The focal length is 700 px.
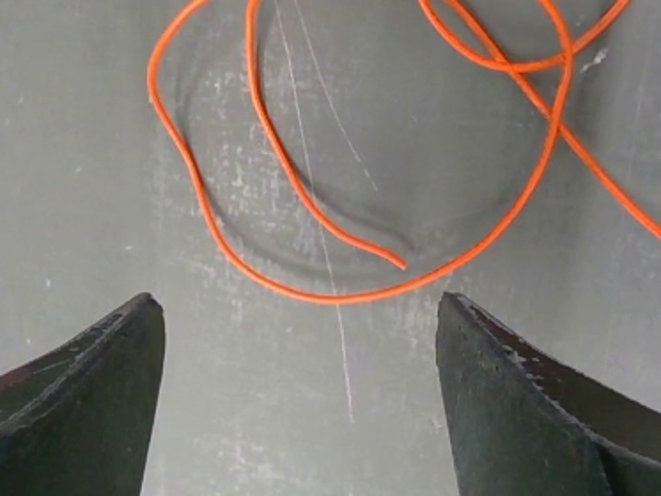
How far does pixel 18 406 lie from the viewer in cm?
8.6

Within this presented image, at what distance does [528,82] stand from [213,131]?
8.5 centimetres

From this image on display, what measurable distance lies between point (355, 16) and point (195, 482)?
0.540 feet

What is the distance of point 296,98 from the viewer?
0.591ft

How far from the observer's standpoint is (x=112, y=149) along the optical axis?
20.6 cm

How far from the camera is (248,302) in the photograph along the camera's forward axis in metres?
0.208

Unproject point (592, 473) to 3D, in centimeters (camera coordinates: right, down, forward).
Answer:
(2.6, 2.3, 7.1)

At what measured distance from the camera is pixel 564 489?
0.258 feet

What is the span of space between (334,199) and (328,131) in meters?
0.018

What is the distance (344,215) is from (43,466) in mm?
117

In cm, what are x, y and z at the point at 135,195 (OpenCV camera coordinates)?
(-5.9, -1.6, 20.9)

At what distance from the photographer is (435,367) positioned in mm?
193

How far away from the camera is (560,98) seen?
0.157 m

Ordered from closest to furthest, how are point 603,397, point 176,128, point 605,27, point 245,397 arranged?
point 603,397 < point 605,27 < point 176,128 < point 245,397

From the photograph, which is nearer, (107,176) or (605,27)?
(605,27)

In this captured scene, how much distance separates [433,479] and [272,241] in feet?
0.275

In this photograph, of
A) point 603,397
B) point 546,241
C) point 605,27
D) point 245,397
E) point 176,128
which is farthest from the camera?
point 245,397

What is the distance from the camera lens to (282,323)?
20.6 centimetres

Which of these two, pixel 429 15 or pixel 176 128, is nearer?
pixel 429 15

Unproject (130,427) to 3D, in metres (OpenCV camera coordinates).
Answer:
(-0.035, 0.031, 0.120)

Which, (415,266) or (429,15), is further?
(415,266)

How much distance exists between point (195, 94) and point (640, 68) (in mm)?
112

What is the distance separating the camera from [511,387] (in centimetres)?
9.7
